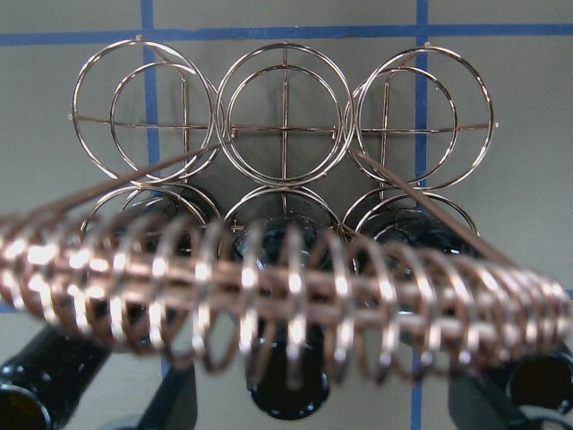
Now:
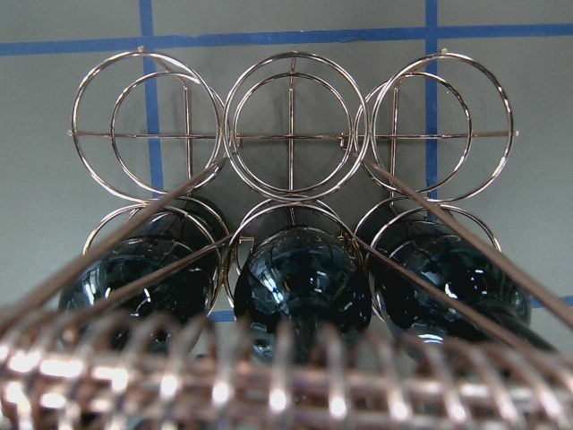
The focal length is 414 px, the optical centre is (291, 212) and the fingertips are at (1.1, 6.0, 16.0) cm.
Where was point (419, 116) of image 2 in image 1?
[409, 111]
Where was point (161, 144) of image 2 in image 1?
[159, 134]
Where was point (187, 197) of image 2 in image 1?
[183, 184]
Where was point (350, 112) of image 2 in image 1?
[339, 103]
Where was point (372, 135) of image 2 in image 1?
[357, 124]
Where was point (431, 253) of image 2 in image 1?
[410, 233]
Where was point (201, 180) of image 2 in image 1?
[196, 166]
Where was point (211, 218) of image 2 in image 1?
[205, 204]
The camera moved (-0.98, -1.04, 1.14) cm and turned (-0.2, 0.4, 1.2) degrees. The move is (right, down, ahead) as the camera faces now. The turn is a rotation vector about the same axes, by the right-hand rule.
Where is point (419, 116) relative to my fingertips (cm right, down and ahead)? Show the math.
Same point in image 1: (409, 111)
Lens distortion: small
Without the rotation = (409, 111) rotated by (0.2, -0.4, -1.2) degrees = (404, 107)
Disparity in x = 404 − 419 = -15 px
Pixels from centre = 404 − 291 = 113 px
Depth = (focal length × move right − pixels from centre × move ahead) ÷ disparity = (414 × (-0.98) − 113 × 1.14) ÷ (-15) = (-405.72 − 128.82) ÷ (-15) = -534.54 ÷ (-15) = 35.6 cm
Right of the camera = (x − centre x) × depth ÷ focal length = (419 − 291) × 35.6 ÷ 414 = 11.0 cm
Down from the camera = (y − centre y) × depth ÷ focal length = (116 − 212) × 35.6 ÷ 414 = -8.3 cm
From the fingertips = (right, down, depth) − fingertips = (11.0, -8.3, 35.6) − (1.1, 6.0, 16.0) = (9.9, -14.3, 19.6) cm
Would the fingertips close on that exact spot? no
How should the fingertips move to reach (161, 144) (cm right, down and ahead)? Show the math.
Same point in image 1: (159, 134)
Lens distortion: small
Without the rotation = (159, 134) rotated by (0.2, -0.4, -1.2) degrees = (154, 135)
Disparity in y = 135 − 144 = -9 px, too small to triangulate
Estimated depth ≈ 35.4 cm
Right of the camera = (x − centre x) × depth ÷ focal length = (161 − 291) × 35.4 ÷ 414 = -11.1 cm
Down from the camera = (y − centre y) × depth ÷ focal length = (144 − 212) × 35.4 ÷ 414 = -5.8 cm
From the fingertips = (right, down, depth) − fingertips = (-11.1, -5.8, 35.4) − (1.1, 6.0, 16.0) = (-12.2, -11.8, 19.4) cm
Would the fingertips close on that exact spot? no
